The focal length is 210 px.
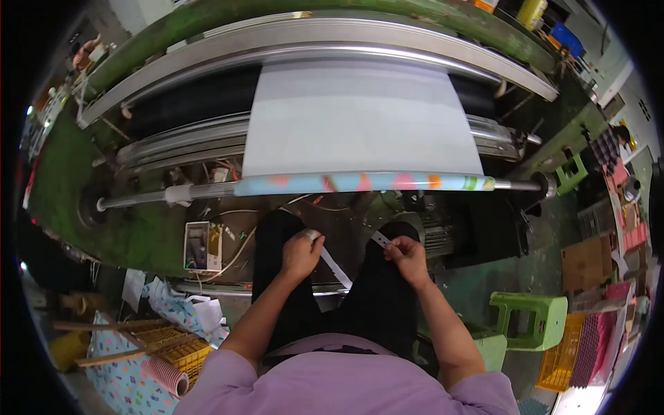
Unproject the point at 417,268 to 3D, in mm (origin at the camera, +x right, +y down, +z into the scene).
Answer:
(150, 115, 393)

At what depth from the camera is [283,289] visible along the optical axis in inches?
15.06

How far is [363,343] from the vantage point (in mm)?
338

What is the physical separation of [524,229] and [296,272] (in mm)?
639

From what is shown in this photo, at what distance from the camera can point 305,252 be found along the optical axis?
16.30 inches

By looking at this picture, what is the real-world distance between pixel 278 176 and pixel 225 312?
1.024 m

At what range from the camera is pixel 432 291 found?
14.31 inches

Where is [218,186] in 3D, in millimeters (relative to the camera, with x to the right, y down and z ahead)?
(-198, -39, 303)

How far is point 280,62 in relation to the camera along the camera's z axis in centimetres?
38.4

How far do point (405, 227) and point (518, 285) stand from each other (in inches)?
48.38

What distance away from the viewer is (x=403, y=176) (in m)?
0.321

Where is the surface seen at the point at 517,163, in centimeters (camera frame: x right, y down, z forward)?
(52.5, -14.0, 46.1)

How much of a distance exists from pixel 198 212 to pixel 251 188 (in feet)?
2.775

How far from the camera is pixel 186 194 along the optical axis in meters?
0.293

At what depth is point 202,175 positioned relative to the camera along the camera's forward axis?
0.930 meters

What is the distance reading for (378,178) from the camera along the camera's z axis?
1.042 ft
